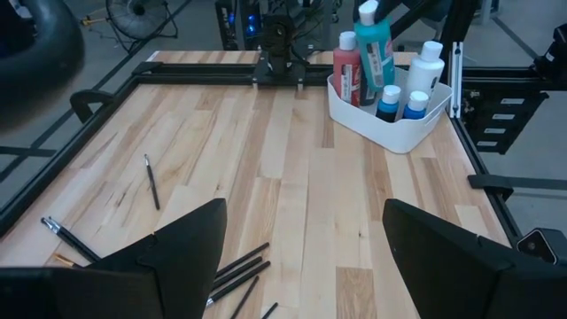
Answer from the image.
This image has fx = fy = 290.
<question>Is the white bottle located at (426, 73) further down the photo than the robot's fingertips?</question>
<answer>No</answer>
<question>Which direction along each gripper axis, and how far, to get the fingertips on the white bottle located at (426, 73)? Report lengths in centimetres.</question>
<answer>21.0 cm right / 3.5 cm up / 37.2 cm forward</answer>
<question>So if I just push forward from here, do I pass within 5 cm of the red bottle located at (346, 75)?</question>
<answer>No</answer>
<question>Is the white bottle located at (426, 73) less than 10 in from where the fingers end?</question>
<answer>No</answer>
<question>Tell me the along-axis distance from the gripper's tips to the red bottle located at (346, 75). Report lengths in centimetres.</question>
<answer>43.3 cm</answer>
